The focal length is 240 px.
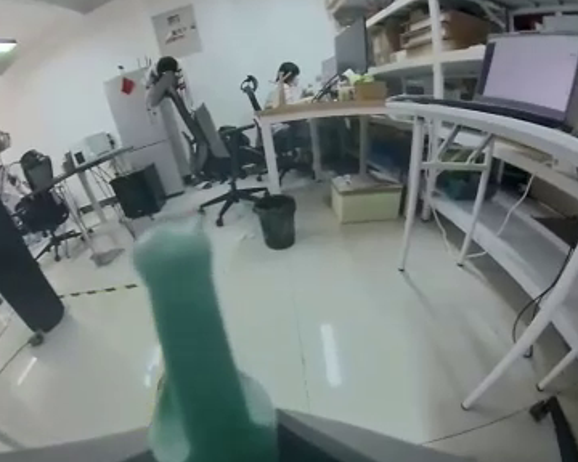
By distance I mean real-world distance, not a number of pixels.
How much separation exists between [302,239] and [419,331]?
870 mm

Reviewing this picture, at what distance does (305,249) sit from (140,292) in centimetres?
101.2

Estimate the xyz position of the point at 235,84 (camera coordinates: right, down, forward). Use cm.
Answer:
(-58.2, -178.5, 279.6)

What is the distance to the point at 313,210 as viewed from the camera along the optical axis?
1908mm

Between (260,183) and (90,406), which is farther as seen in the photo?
(260,183)

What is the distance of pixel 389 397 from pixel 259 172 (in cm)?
279.2

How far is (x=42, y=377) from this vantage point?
2.224 ft

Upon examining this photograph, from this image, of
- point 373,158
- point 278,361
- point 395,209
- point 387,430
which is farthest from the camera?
point 373,158

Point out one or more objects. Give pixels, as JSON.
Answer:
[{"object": "broom handle", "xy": [195, 356]}]

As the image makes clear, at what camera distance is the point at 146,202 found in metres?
2.386

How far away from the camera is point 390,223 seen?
63.62 inches

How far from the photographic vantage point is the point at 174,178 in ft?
9.334

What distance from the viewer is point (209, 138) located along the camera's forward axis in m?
1.676

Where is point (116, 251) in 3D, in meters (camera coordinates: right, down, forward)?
(-1.424, 0.101, 1.723)

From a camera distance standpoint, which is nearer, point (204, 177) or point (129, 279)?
point (129, 279)

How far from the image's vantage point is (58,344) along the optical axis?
0.879 m

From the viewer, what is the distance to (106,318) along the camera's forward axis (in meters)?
1.043

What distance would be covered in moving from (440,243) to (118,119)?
3212 millimetres
